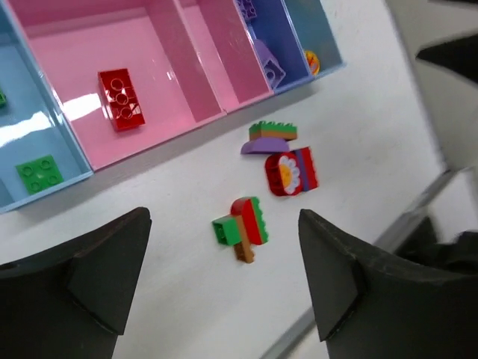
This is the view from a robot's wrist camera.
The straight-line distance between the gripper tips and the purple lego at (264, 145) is twenty-seven centimetres.
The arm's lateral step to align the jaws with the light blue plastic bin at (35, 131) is twenty centimetres to the left.
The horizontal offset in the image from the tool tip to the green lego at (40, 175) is eighteen centimetres to the left.
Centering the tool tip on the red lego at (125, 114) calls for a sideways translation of twelve centimetres to the left.
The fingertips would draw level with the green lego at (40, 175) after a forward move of ten centimetres.
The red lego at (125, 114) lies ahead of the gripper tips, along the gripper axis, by eighteen centimetres.
